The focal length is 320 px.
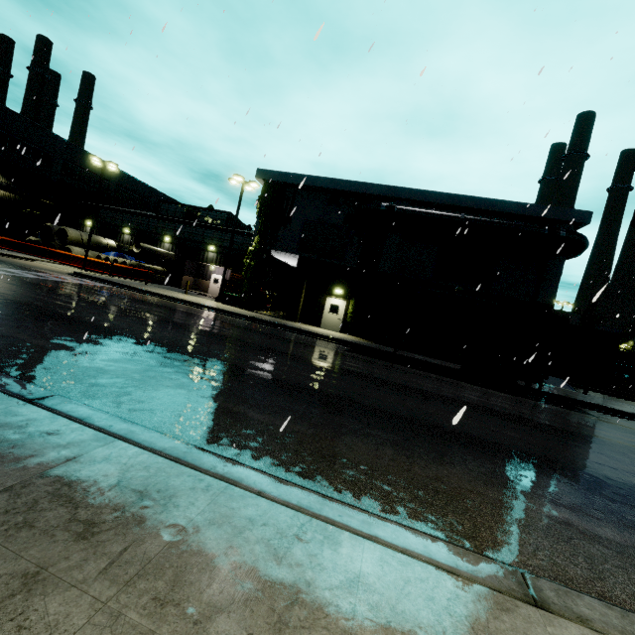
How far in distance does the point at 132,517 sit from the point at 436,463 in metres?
4.27

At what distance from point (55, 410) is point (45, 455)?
90cm

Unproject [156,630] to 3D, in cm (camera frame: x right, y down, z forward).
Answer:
(-80, 156, 158)

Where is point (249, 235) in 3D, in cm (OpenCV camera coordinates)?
(-752, -906, 3512)

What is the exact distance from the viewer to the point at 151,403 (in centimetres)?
479

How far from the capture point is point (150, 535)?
6.99 feet

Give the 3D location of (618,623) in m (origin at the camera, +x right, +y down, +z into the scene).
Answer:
(2.15, 2.18, 2.26)

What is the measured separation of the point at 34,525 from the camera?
6.58 feet

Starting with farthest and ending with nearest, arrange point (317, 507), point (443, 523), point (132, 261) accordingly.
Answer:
point (132, 261) > point (443, 523) > point (317, 507)

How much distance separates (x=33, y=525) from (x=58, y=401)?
2.00 metres

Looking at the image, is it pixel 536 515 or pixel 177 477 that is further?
pixel 536 515

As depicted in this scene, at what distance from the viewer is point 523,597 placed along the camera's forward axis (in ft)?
7.55

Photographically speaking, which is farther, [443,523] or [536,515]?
[536,515]

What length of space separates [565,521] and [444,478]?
1488mm

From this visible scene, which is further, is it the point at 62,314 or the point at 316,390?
the point at 62,314

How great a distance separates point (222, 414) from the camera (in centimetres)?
499

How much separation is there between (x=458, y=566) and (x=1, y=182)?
167 feet

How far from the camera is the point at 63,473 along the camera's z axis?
2516mm

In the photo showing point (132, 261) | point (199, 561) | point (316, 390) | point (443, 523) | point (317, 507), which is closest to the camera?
point (199, 561)

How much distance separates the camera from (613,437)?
397 inches

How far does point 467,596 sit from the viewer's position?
2225mm

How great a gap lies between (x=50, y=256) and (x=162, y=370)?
110 ft

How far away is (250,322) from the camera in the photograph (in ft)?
61.9
